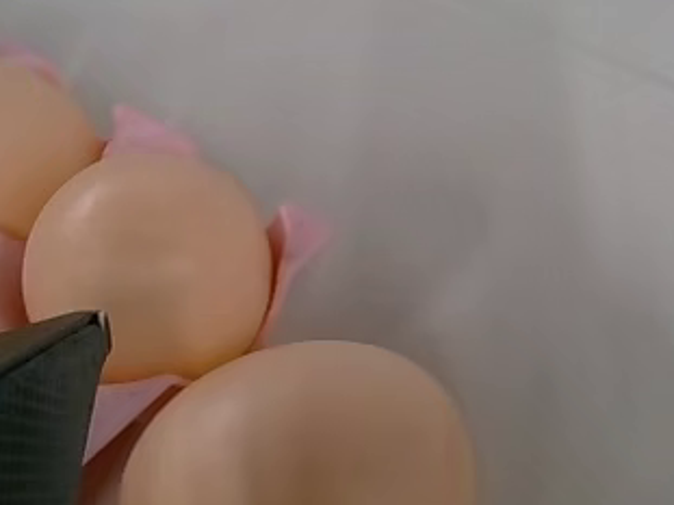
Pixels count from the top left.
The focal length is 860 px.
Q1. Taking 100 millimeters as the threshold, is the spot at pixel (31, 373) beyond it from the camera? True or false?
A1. false

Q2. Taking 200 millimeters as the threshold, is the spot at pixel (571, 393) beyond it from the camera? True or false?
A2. false

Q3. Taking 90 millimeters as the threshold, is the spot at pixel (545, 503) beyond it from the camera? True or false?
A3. true

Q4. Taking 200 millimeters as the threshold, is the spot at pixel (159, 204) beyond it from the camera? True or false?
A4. false

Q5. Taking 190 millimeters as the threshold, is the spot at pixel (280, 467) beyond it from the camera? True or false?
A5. false

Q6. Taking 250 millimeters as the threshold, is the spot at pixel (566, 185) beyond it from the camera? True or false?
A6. false

